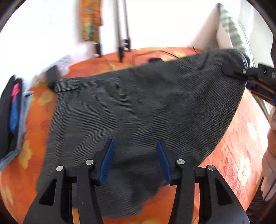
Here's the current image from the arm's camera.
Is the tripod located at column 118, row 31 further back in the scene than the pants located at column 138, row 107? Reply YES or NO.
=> YES
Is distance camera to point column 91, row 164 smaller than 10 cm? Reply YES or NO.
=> YES
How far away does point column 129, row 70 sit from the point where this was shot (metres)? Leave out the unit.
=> 0.219
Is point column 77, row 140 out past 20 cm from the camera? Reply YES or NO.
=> NO
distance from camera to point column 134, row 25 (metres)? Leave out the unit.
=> 0.284
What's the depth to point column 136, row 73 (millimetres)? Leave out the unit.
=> 214
